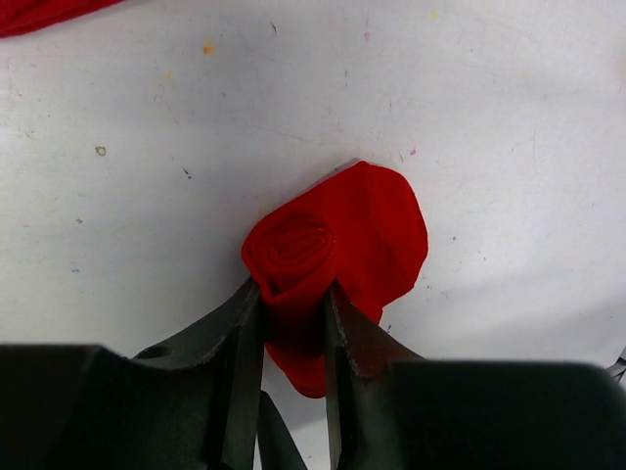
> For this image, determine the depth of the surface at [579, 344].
About 15.9 in.
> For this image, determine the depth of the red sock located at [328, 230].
About 5.8 in.
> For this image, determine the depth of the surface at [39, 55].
About 3.7 in.
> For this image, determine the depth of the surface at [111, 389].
About 1.6 in.
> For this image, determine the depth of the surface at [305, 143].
About 5.6 in.
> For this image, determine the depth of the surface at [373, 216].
About 6.3 in.
